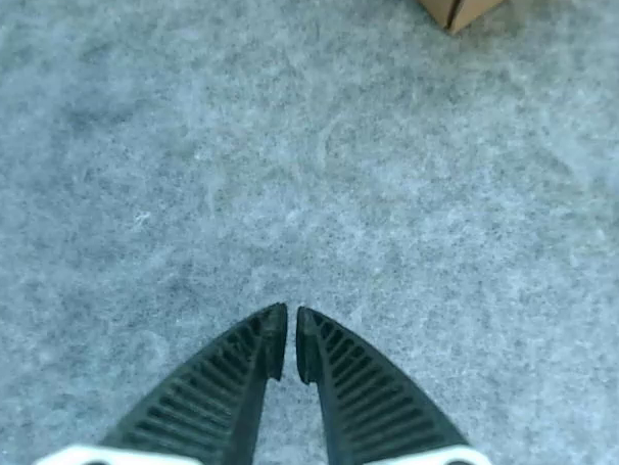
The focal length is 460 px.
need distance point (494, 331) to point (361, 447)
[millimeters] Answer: Approx. 69 millimeters.
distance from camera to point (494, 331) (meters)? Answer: Approx. 0.132 meters.
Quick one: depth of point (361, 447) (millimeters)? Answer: Approx. 81 millimeters.
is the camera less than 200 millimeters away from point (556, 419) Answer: Yes.
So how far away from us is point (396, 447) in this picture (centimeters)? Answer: Approx. 8.0 centimeters.
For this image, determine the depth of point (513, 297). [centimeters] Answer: Approx. 13.3 centimeters.
